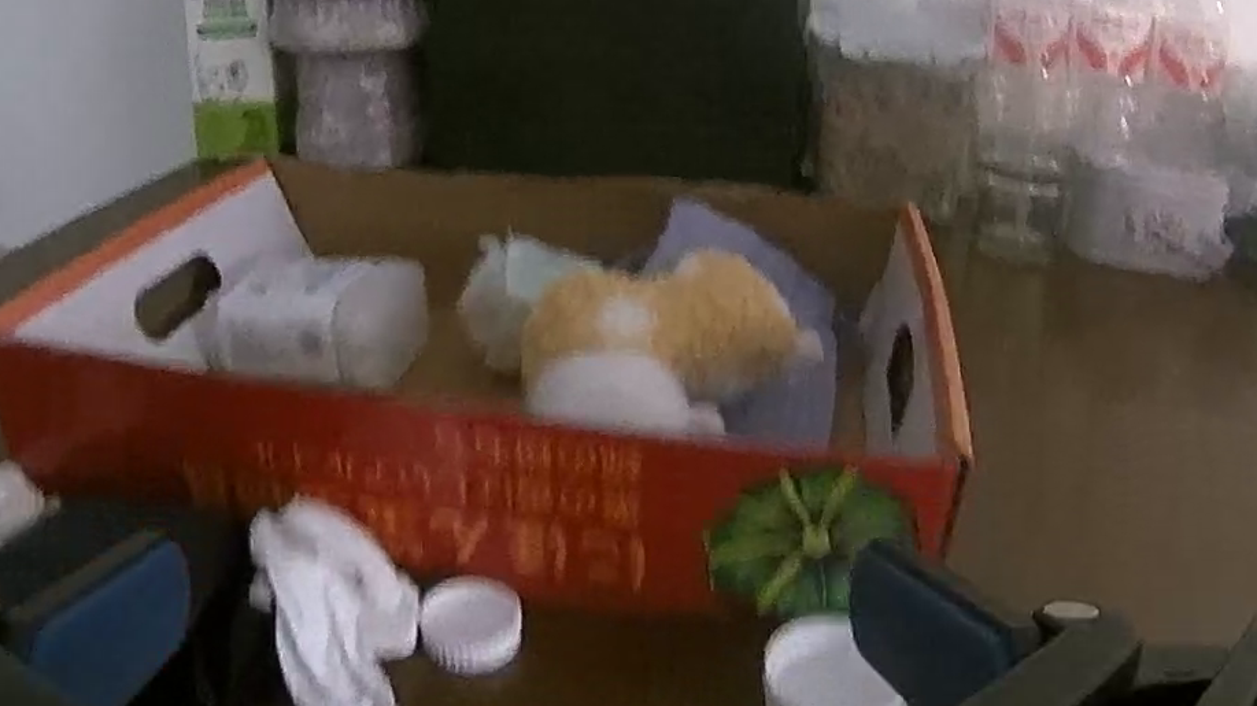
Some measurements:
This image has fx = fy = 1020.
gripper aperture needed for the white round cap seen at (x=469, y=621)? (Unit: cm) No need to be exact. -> 3 cm
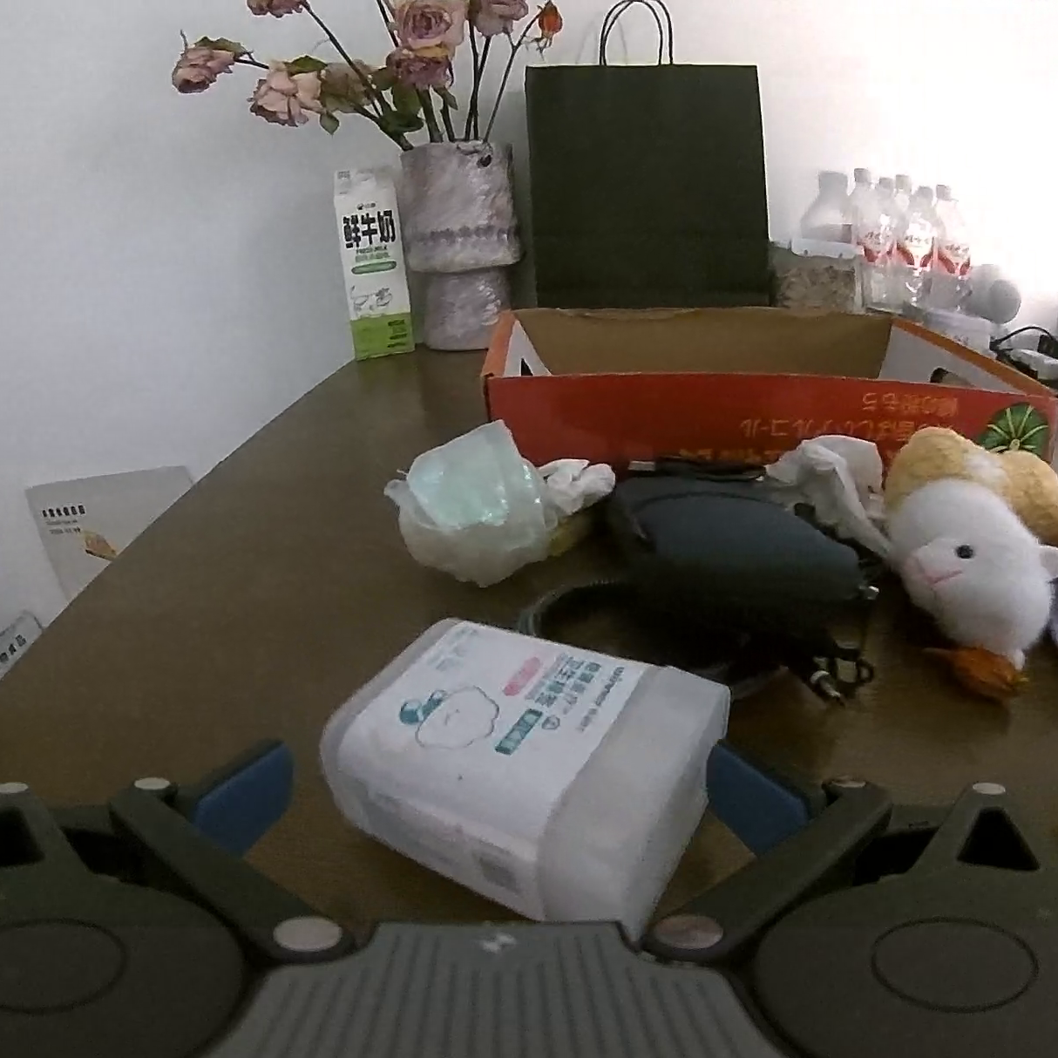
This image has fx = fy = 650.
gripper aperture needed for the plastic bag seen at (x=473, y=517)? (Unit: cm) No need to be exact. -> 6 cm
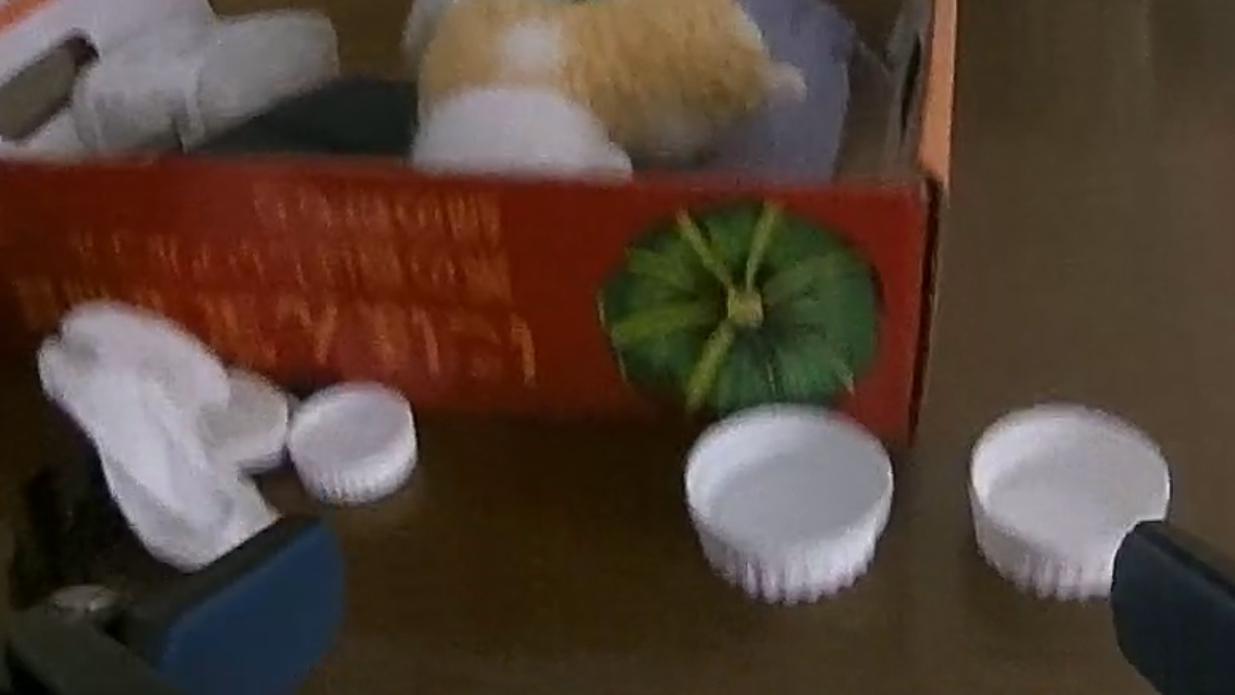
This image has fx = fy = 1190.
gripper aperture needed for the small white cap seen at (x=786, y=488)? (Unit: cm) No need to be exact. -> 4 cm
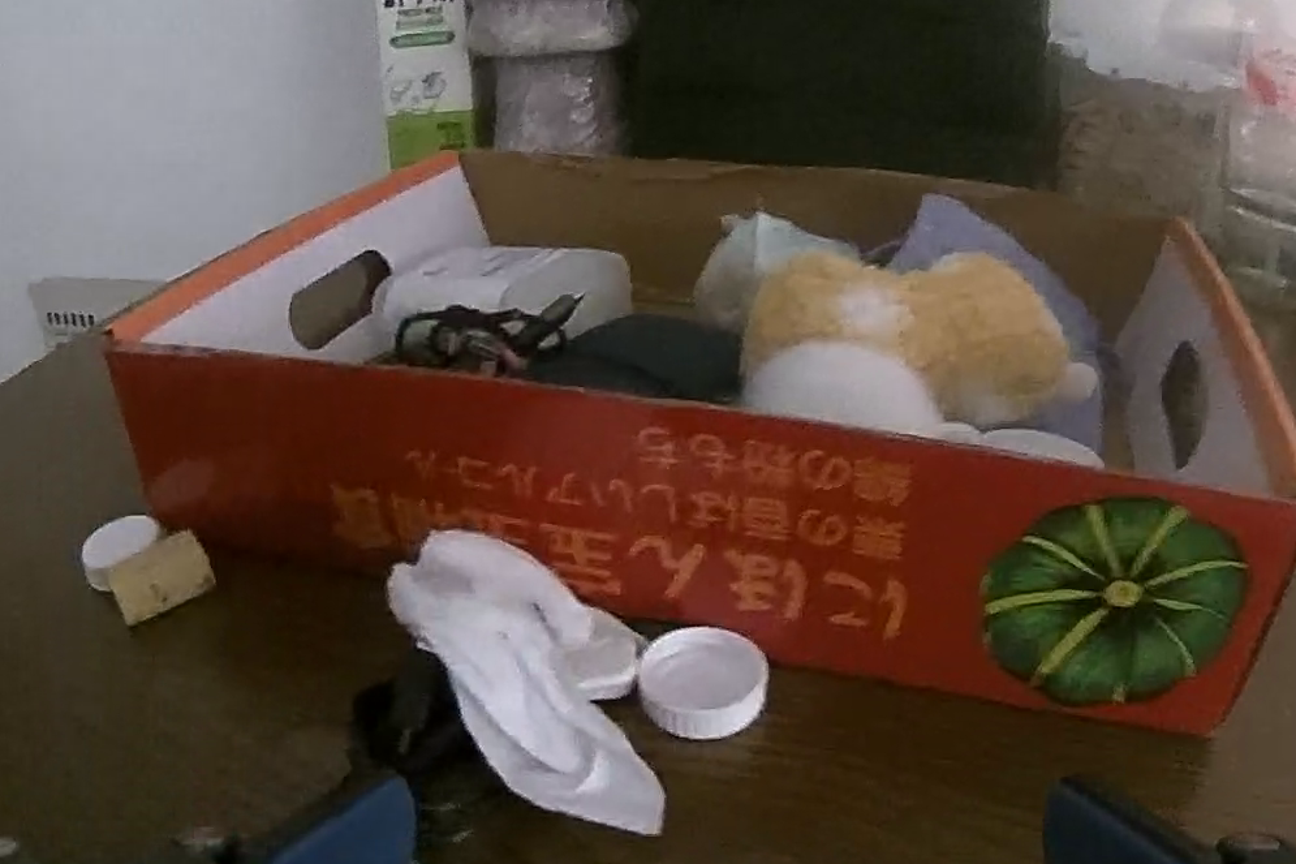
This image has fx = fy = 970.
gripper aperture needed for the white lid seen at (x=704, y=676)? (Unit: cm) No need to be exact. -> 3 cm
